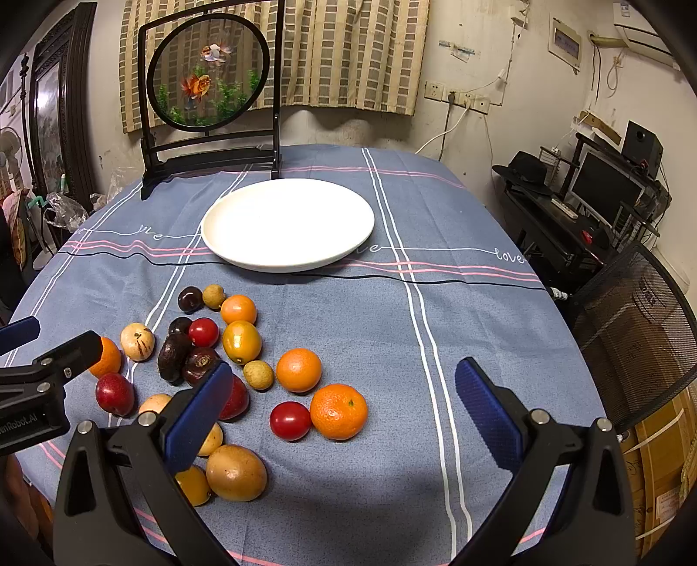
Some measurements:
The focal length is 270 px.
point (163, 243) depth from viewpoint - 14.1in
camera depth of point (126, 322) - 9.4in
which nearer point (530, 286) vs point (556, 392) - point (556, 392)
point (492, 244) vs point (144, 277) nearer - point (144, 277)
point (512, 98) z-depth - 35.5in
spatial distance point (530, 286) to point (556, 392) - 6.9in
